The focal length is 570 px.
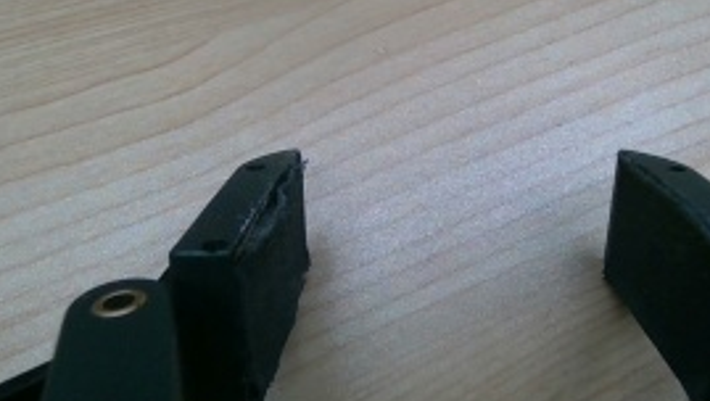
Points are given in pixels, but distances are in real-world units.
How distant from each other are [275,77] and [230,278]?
72 millimetres

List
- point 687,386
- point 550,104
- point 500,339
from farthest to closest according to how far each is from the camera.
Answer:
point 550,104
point 500,339
point 687,386

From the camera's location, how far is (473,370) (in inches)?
3.94

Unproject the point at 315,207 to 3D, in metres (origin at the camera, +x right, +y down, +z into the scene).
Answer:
(-0.008, 0.001, 0.116)

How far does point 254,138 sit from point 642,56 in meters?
0.091

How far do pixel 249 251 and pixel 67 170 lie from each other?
0.235 ft

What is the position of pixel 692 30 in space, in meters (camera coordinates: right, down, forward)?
(0.081, -0.041, 0.129)

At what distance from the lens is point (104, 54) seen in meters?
0.139

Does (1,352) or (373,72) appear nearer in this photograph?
(1,352)

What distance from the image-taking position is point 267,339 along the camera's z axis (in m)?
0.080

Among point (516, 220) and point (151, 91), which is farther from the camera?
point (151, 91)

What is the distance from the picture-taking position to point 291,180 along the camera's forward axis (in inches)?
3.53

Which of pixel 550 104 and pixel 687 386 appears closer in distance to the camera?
pixel 687 386

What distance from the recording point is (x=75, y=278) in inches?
4.48

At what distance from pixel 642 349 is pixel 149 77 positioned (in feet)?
0.386

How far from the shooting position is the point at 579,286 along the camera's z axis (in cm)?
10.5

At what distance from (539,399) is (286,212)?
5.3cm

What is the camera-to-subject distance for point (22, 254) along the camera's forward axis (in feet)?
0.384

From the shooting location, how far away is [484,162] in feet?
0.387

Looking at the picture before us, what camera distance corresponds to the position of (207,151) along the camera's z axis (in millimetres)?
124

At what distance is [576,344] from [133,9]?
0.128m

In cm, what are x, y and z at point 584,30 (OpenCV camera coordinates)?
(5.5, -4.1, 13.2)

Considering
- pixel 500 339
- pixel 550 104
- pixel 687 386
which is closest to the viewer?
pixel 687 386
